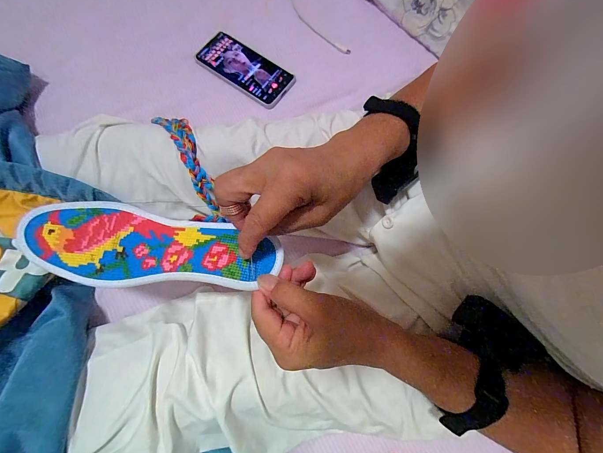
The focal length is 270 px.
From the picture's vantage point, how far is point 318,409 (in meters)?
0.27

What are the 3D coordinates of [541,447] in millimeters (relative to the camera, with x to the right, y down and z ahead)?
(198, 183, 221)

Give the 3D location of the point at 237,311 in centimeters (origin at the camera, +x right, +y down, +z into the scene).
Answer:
(-6.8, 9.1, 28.5)

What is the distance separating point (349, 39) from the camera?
0.48 meters

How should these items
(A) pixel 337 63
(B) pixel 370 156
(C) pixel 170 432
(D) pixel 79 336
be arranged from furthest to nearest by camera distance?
(A) pixel 337 63
(D) pixel 79 336
(C) pixel 170 432
(B) pixel 370 156

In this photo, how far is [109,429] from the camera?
0.805 ft

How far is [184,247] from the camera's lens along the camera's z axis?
0.24 meters

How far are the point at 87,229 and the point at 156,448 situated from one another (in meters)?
0.21

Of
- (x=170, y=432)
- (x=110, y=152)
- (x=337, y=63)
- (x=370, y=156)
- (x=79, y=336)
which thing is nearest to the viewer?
(x=370, y=156)

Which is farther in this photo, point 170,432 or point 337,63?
point 337,63

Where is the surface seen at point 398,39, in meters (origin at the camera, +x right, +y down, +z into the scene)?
(0.181, -0.348, 0.496)

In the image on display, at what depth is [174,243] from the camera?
246 mm

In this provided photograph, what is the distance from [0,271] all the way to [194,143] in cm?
25.1

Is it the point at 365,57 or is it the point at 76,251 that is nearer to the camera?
the point at 76,251

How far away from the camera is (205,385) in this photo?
0.24m

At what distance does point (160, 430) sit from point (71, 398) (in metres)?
0.10

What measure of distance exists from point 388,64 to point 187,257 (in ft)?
1.58

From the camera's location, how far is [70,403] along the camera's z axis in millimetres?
254

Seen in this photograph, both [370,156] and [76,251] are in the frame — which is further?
[76,251]

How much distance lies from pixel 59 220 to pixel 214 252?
0.511ft

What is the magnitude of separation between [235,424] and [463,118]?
38.7 centimetres

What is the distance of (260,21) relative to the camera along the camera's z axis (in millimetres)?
500

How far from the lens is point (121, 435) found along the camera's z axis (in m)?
0.24
